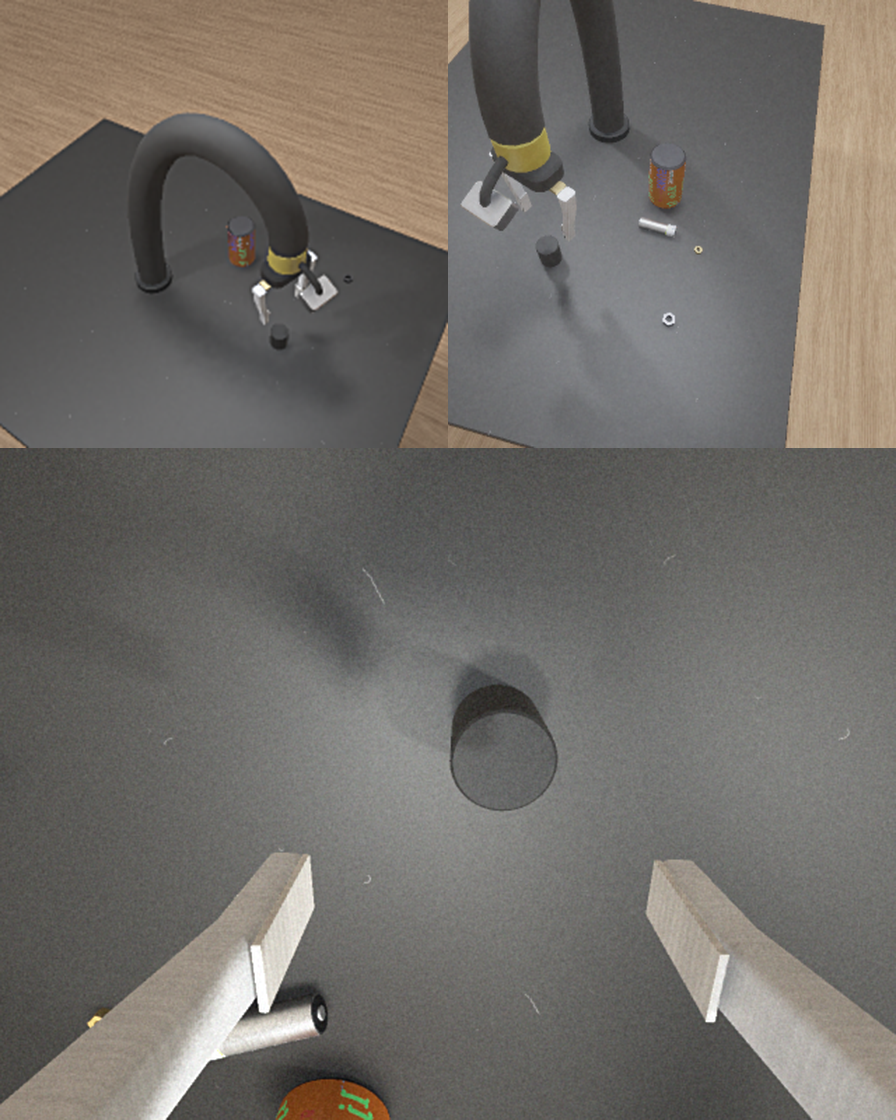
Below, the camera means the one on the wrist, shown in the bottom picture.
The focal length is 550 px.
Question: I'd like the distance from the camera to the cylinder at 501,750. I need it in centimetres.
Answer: Approximately 19.7 centimetres.

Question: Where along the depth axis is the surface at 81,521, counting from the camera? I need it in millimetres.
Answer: Roughly 215 millimetres from the viewpoint.

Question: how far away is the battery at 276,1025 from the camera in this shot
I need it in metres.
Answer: 0.282 metres or so.

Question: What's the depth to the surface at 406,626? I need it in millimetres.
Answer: The surface at 406,626 sits about 227 millimetres away.

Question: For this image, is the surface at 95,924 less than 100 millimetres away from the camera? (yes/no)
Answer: no

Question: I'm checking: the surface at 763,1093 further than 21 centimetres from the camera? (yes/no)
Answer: yes

